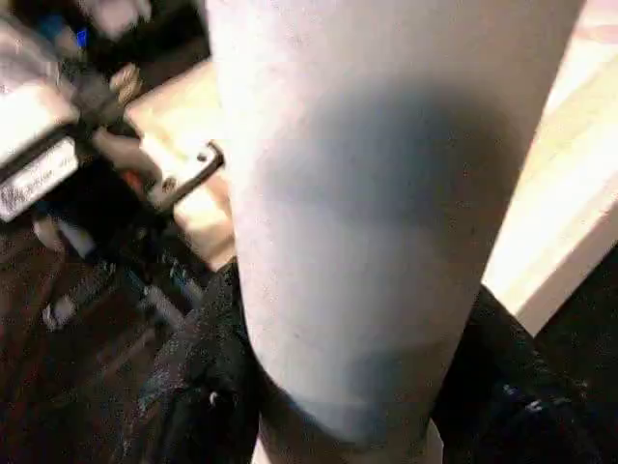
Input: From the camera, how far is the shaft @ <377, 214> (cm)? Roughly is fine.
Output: About 4 cm from the camera.
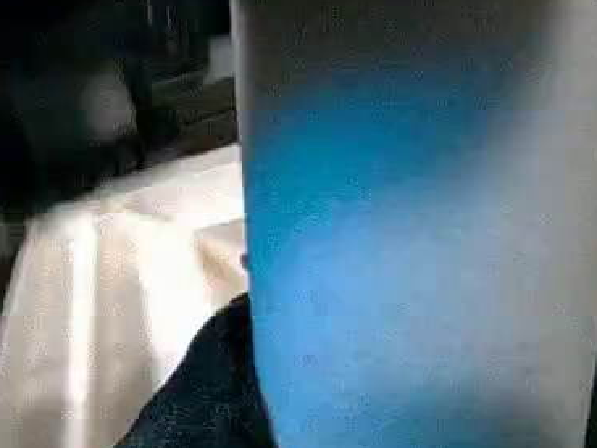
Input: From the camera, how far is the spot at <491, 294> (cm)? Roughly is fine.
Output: About 6 cm from the camera.
